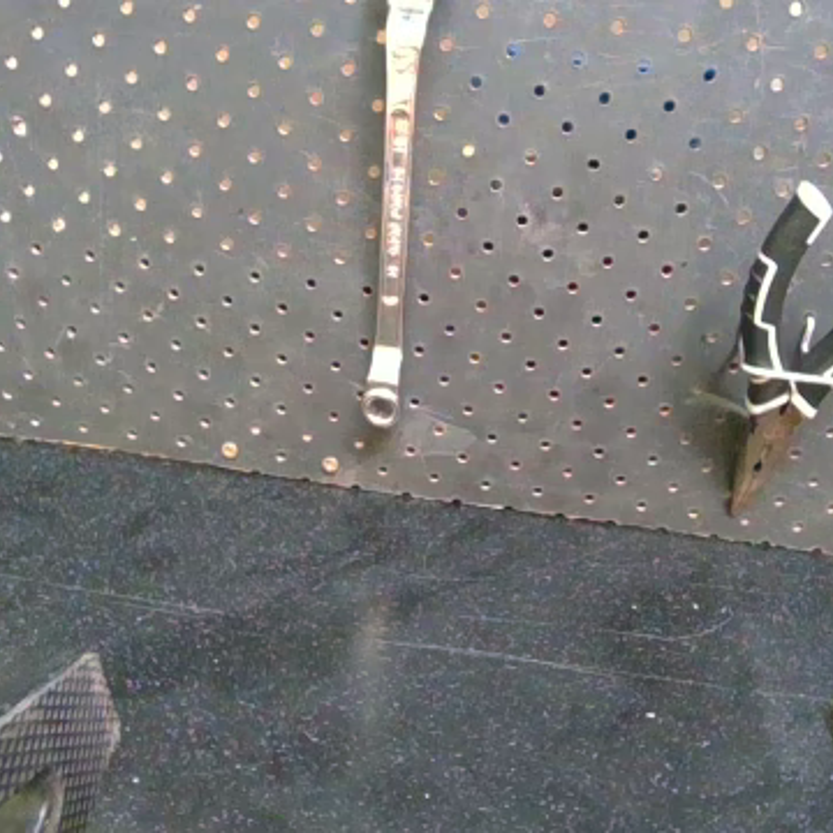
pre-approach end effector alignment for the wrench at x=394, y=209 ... left: 41 millimetres and up: 12 millimetres
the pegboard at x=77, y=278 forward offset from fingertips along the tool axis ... 260 millimetres
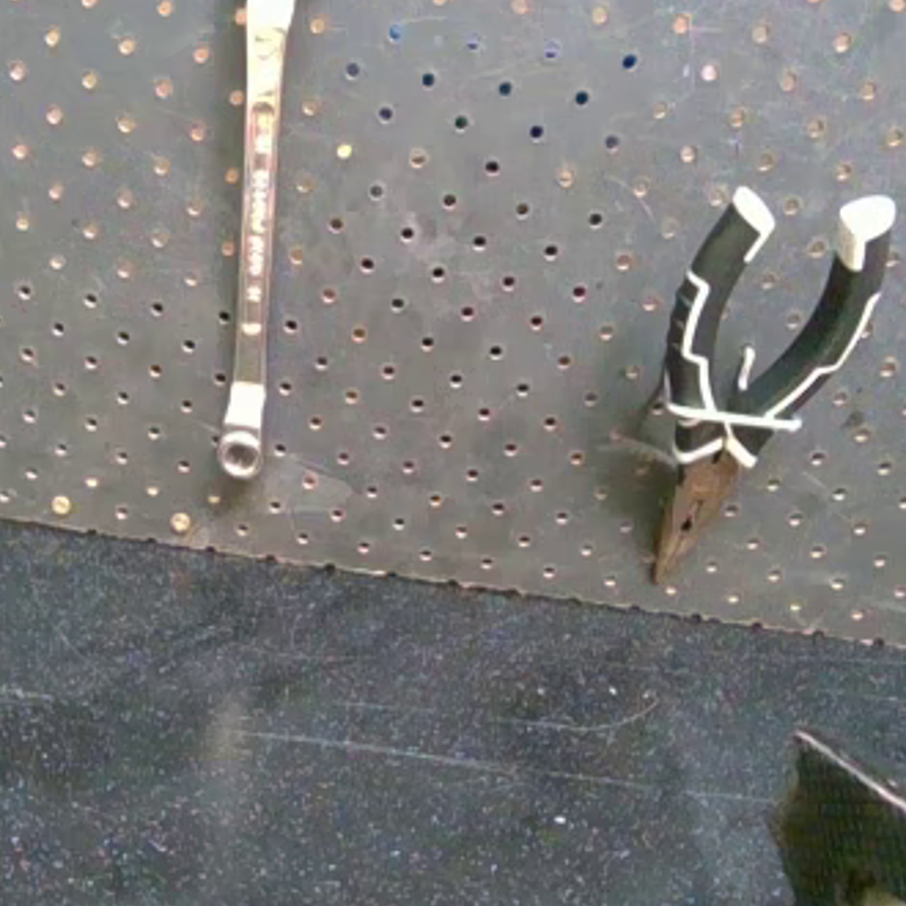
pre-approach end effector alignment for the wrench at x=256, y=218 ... left: 41 millimetres and up: 12 millimetres
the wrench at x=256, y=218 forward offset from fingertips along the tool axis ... 248 millimetres
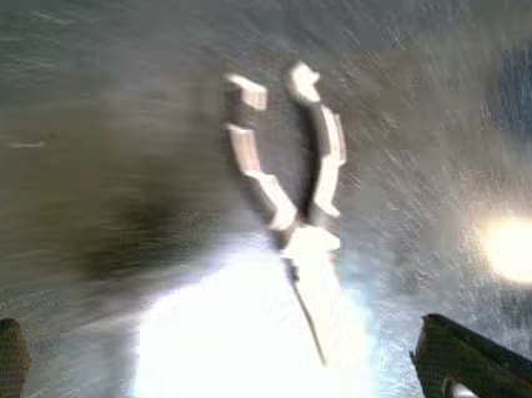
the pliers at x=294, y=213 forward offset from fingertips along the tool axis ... 132 millimetres
